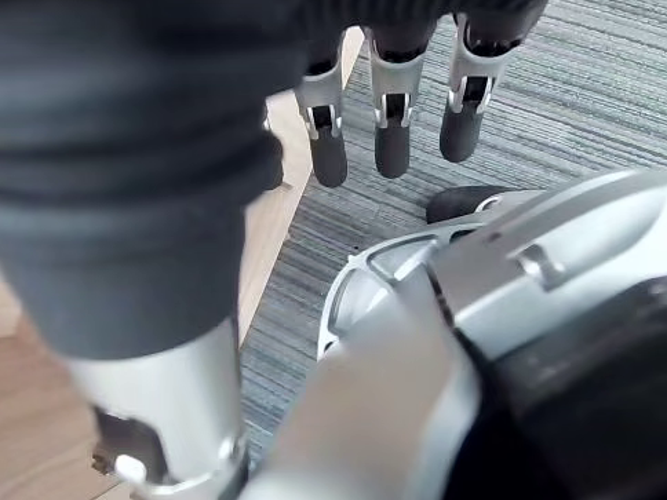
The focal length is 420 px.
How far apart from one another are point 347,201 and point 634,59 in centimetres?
39.9

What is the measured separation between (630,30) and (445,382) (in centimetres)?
65.9

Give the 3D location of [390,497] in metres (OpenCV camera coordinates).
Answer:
(0.006, 0.027, 0.044)

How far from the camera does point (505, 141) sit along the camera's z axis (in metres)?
0.565

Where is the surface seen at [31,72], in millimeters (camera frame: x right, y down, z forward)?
(-30, -17, 42)

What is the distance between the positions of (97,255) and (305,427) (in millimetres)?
36

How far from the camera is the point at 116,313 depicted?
0.184 feet

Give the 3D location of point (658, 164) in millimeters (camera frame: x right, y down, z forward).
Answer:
(397, -104, 512)

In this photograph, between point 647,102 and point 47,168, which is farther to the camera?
point 647,102

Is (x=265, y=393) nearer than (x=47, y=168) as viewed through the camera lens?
No

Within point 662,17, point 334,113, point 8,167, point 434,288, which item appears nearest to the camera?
point 8,167

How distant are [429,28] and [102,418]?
0.518ft

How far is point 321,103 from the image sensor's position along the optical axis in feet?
0.556

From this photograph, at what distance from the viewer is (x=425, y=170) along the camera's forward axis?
1.950 feet

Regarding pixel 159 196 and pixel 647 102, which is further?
pixel 647 102

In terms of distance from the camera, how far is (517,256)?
6.1 cm

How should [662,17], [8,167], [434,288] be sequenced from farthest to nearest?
[662,17]
[434,288]
[8,167]

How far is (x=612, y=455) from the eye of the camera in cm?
4.8

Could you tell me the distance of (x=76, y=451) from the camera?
0.495 meters

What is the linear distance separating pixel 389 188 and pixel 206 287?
564 millimetres

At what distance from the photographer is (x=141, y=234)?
0.168 ft

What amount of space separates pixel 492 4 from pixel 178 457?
100mm

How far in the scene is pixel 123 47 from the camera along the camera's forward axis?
44 mm
